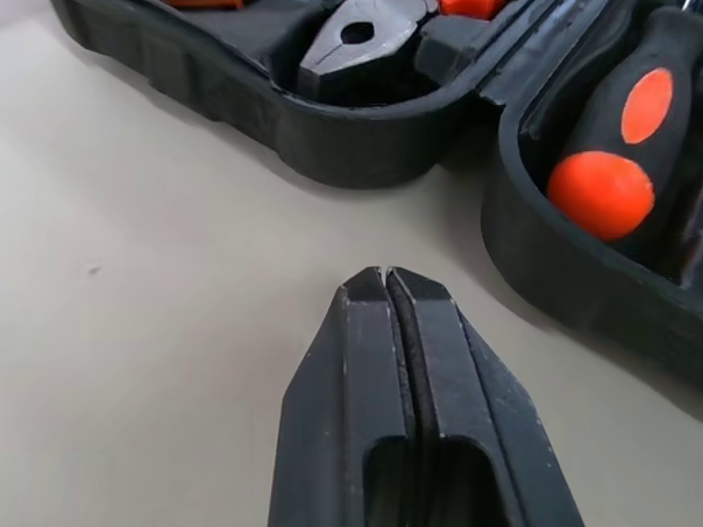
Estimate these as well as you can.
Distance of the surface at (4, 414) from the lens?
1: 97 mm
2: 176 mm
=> 1: 97 mm
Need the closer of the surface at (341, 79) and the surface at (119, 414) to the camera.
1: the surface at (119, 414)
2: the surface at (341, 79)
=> 1: the surface at (119, 414)
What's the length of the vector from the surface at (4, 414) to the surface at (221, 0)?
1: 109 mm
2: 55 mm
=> 1: 109 mm
